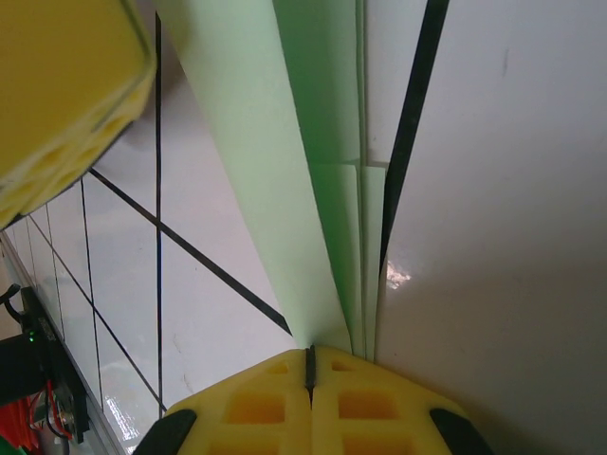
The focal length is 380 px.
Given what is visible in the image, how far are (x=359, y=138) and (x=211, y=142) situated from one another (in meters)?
0.057

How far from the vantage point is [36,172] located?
7.1cm

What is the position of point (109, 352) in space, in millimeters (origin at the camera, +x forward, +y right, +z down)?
(245, -128, 80)

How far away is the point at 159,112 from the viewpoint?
0.439 ft

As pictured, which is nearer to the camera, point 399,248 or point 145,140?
point 399,248

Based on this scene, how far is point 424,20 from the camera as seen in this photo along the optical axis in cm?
6.2

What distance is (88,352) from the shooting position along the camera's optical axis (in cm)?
28.9

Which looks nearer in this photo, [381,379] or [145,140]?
[381,379]

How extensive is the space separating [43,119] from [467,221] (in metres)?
0.074

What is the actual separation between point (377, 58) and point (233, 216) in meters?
0.062

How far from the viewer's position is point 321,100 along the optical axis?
75 mm

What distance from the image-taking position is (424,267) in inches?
2.79

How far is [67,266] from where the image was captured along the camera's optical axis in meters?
0.285

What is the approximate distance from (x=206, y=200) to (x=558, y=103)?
0.098m

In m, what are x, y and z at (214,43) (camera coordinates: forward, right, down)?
(0.081, -0.019, -0.041)

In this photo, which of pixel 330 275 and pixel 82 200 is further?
pixel 82 200

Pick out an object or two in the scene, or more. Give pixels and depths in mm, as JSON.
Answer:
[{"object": "paper", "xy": [285, 171], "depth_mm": 80}]

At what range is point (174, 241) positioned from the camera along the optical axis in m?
0.144
